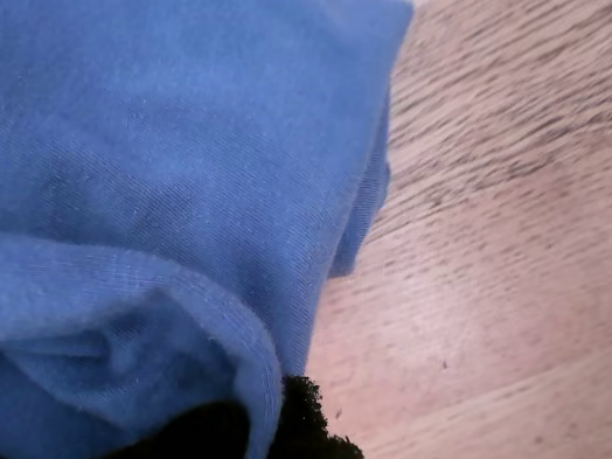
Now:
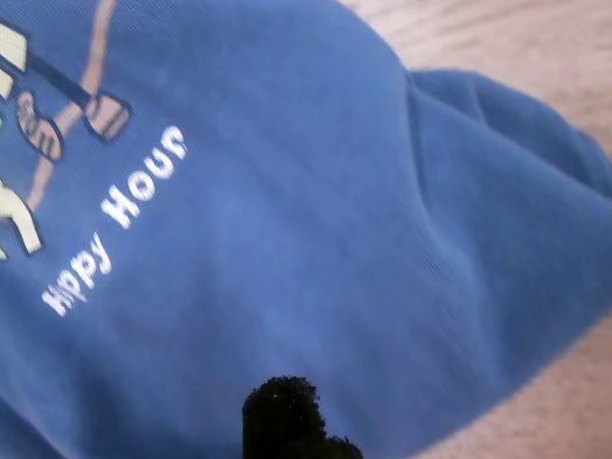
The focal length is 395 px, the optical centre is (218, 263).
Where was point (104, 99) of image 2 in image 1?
out of view
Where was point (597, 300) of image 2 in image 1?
[340, 217]
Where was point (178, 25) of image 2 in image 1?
out of view
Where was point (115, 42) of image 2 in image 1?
out of view
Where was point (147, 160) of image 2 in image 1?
out of view
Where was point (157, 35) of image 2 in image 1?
out of view
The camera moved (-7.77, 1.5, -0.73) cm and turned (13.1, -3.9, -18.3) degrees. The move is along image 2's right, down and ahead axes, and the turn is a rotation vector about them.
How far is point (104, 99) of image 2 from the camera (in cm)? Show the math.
Same point in image 1: out of view, so can't triangulate
Estimated depth: about 14.6 cm
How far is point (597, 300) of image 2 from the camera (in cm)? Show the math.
Same point in image 1: (340, 217)
Lens distortion: small
Corrected for the turn = (340, 217) rotated by (-13.1, 3.9, 18.3) degrees = (365, 353)
Parallax in x = 365 - 597 = -232 px
Pixels from centre = 365 - 218 = 147 px
Depth = (focal length * move right - pixels from centre * move ahead) / parallax = (395 * (-7.77) - 147 * (-0.73)) / (-232) = (-3069.15 - (-107.31)) / (-232) = -2961.84 / (-232) = 12.8 cm
